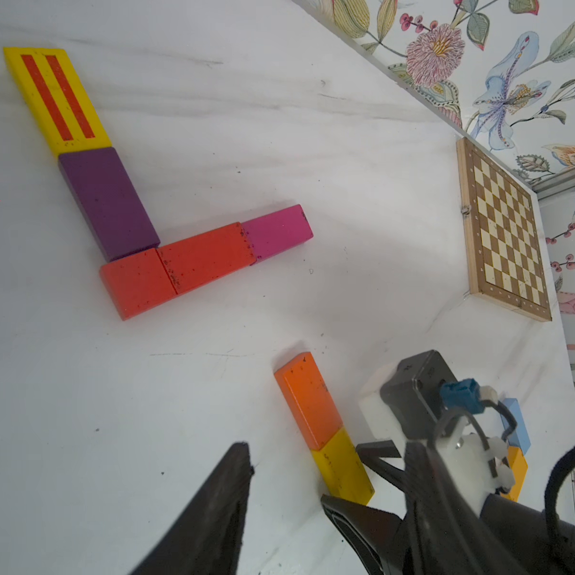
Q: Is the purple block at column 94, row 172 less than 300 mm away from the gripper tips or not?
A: Yes.
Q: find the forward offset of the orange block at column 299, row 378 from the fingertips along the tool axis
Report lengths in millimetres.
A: The orange block at column 299, row 378: 116 mm.
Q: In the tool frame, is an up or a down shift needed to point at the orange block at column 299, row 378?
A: Move the gripper down.
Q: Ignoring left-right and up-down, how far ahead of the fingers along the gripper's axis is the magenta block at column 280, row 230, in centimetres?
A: Close to 17.8 cm.
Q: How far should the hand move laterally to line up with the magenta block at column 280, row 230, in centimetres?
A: Looks like 3.8 cm to the left.
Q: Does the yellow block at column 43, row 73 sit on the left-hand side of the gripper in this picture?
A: Yes.
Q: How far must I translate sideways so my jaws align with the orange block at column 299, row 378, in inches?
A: 0.8 in to the left.
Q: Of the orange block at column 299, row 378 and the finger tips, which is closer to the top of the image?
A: The orange block at column 299, row 378 is nearer the top of the image than the finger tips.
